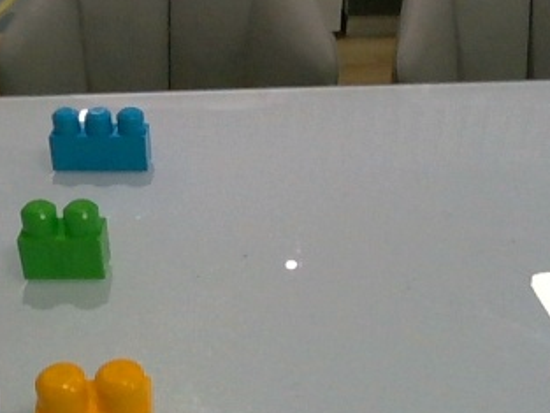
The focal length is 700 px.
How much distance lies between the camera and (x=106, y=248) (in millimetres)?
535

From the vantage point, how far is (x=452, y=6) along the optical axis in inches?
42.15

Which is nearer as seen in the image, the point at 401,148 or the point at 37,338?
the point at 37,338

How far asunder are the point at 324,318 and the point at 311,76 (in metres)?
0.54

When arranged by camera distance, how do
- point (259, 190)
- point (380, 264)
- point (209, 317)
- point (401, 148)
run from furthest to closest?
point (401, 148)
point (259, 190)
point (380, 264)
point (209, 317)

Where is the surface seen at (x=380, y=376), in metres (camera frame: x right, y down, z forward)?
(0.066, 0.109, 0.461)

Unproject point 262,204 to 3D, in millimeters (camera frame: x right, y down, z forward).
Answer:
(-12, -2, 651)

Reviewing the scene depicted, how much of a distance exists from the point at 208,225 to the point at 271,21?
0.48 meters

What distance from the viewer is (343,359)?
1.556 feet

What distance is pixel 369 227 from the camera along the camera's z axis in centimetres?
62.0

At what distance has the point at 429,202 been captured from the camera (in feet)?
2.17

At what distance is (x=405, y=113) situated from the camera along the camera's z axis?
2.794ft

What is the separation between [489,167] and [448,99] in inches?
7.35

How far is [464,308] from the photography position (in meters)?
0.53

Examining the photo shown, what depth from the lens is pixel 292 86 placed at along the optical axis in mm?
991

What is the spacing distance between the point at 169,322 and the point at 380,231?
0.21 m

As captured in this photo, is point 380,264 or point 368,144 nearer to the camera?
point 380,264

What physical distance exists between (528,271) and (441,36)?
56.7 centimetres

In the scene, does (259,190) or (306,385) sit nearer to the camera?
(306,385)

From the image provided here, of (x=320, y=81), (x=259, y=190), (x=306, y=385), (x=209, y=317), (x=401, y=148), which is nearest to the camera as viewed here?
(x=306, y=385)

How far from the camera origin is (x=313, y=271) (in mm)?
562

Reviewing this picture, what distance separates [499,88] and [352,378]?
0.58 metres

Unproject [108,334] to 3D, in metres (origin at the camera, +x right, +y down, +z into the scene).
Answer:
(-0.118, 0.090, 0.486)
